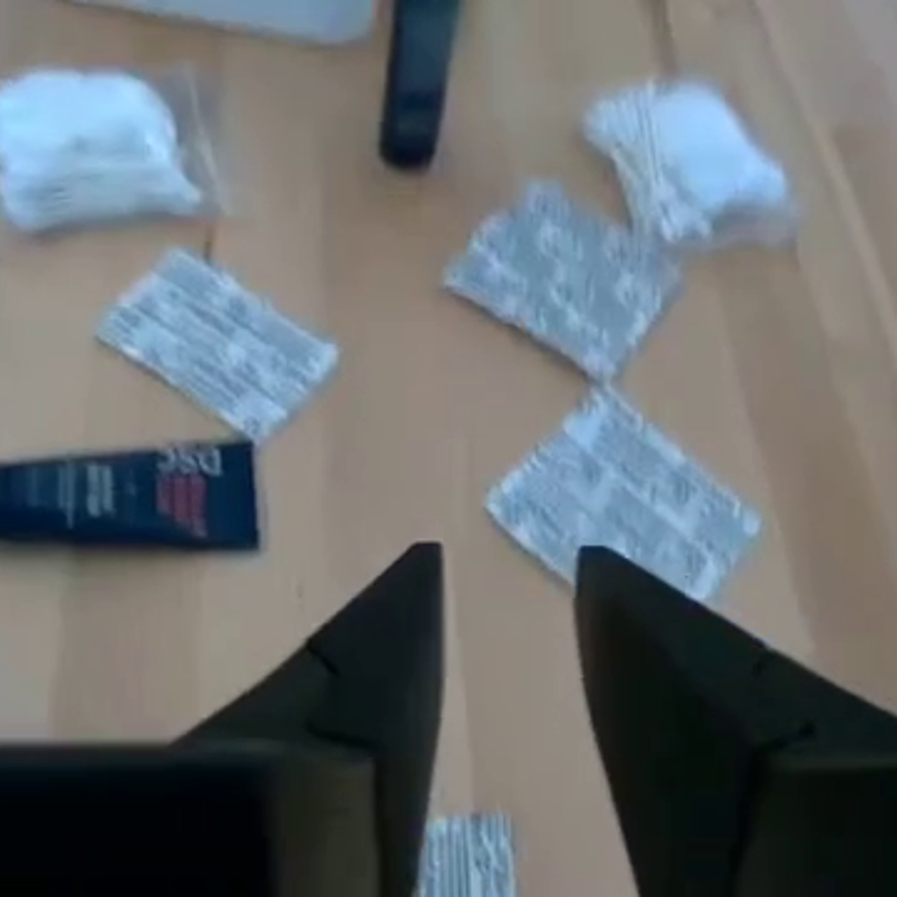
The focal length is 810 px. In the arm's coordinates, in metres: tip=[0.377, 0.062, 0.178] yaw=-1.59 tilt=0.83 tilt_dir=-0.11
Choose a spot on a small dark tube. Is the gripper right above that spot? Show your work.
Small dark tube: at (165, 497)
Spot straight below the gripper: (412, 748)
Gap right in the picture ≈ -0.094 m
Gap up in the picture ≈ 0.083 m
Picture right, in the arm's axes = (cos(yaw), sin(yaw)) = (cos(-1.59), sin(-1.59)) = (-0.019, -1.000)
Picture up, in the arm's axes = (-sin(yaw), cos(yaw)) = (1.000, -0.019)
Move = gap right × picture right + gap up × picture up = -0.094 × (-0.019, -1.000) + 0.083 × (1.000, -0.019) = (0.085, 0.092) m
New position = tip + move = (0.377, 0.062) + (0.085, 0.092) = (0.462, 0.154) m
Distance to move = √(0.085² + 0.092²) = 0.125 m
Lined up (within 0.02 m)? 0.125 ≥ 0.02, so no
